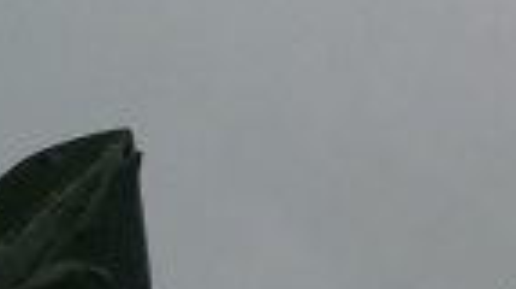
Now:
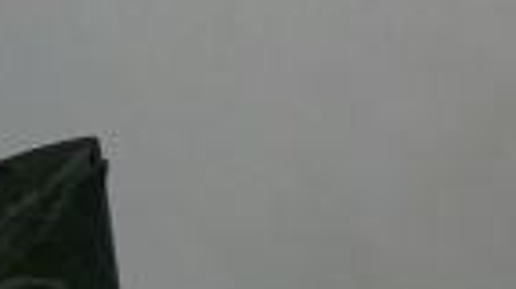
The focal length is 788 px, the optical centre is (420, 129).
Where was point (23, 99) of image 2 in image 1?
out of view
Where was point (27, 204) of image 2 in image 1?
on the gripper
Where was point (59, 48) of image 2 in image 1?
out of view
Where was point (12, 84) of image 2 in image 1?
out of view
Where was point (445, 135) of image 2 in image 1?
out of view
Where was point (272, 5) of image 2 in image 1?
out of view
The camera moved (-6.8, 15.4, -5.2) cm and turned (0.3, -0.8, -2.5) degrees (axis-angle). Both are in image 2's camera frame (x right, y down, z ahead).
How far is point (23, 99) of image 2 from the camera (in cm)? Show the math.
Match in image 1: out of view, so can't triangulate
Depth by eye: about 25.5 cm
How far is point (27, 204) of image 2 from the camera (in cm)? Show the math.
Match in image 1: it moves with the camera, so can't triangulate
Depth by eye: about 7.1 cm
